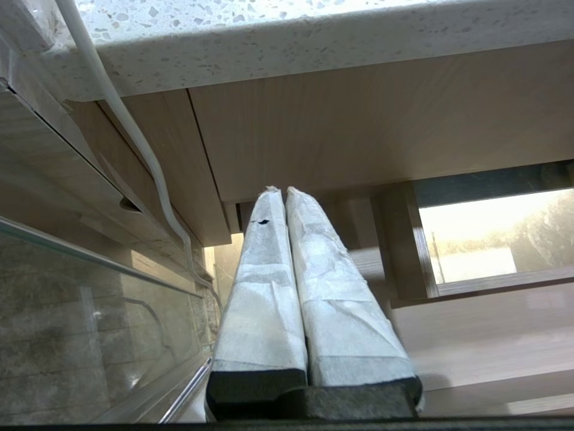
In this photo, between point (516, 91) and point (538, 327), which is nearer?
point (516, 91)

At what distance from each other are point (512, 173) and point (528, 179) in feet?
0.104

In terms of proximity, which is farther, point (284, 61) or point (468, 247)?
point (468, 247)

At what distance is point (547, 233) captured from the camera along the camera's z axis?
31.29 inches

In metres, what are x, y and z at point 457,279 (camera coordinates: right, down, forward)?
(0.306, 0.119, 0.741)

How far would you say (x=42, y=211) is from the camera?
0.727 feet

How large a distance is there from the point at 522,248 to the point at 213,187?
0.646 m

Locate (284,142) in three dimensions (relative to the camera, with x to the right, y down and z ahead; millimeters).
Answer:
(-4, -61, 329)

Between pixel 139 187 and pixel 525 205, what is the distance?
2.532ft

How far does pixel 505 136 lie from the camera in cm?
41.6

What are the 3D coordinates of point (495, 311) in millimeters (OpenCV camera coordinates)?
(369, 173, 730)

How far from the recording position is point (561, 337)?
2.406ft

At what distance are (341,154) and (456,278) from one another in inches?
18.65

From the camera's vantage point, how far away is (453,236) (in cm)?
77.6

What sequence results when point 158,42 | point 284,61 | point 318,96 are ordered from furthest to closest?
point 318,96
point 284,61
point 158,42

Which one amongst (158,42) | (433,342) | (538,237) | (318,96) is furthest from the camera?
(538,237)

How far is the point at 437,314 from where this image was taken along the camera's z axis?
2.352 ft

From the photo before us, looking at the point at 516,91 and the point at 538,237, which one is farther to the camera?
the point at 538,237

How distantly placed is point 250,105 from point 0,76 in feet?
0.473

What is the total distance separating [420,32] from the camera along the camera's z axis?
0.197 metres

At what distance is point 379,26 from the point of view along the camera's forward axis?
187 millimetres

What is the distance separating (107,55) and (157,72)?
0.077 ft

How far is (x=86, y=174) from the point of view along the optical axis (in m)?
0.228
